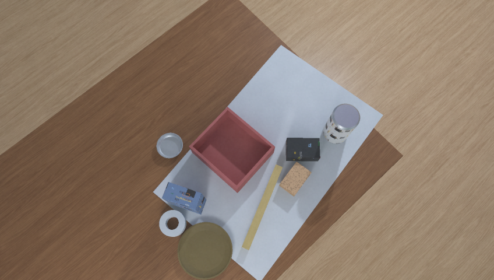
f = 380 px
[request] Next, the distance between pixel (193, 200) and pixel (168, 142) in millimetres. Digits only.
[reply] 216
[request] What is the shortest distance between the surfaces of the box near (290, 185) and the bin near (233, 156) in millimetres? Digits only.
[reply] 61
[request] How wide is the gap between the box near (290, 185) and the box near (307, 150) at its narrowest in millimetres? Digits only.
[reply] 7
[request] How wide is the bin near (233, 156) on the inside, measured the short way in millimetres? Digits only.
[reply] 128
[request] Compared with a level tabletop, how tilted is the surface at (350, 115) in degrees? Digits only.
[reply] 0
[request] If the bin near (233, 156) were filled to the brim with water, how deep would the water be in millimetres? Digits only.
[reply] 51
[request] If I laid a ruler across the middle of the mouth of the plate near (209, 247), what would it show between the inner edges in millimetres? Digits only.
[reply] 126
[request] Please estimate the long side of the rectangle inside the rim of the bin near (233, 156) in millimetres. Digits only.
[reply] 147
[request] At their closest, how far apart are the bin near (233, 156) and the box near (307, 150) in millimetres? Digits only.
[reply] 31
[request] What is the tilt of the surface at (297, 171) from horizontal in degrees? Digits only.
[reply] 0
